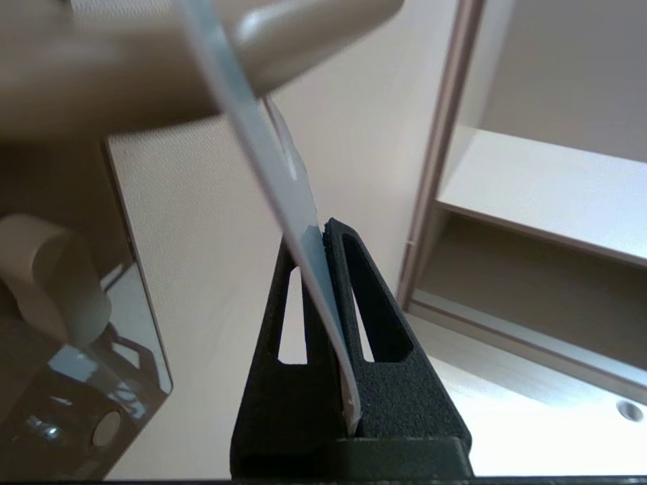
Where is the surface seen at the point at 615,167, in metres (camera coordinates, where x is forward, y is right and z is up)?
(1.302, 0.821, 0.212)

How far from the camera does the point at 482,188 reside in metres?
1.219

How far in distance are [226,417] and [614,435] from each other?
110.2 centimetres

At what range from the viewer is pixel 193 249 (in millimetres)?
275

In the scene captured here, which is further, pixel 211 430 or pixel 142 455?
pixel 211 430

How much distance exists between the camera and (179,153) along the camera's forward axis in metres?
0.235

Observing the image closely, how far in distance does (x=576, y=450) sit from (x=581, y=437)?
4.0 cm

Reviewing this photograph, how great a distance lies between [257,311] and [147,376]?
14.9 centimetres

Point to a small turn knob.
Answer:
(45, 277)

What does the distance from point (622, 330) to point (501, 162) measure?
1.936 ft

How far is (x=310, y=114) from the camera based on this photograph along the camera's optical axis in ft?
1.271

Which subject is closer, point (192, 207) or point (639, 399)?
point (192, 207)

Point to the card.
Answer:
(288, 195)

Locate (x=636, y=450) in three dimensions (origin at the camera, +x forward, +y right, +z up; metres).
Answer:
(1.071, 0.728, -0.487)

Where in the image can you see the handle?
(51,60)

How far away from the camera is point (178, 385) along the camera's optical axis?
29.7cm

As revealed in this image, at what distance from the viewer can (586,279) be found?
1467 millimetres

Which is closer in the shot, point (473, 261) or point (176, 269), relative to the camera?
point (176, 269)

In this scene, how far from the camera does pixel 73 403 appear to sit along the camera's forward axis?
19.1 centimetres

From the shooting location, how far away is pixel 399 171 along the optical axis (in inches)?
31.97
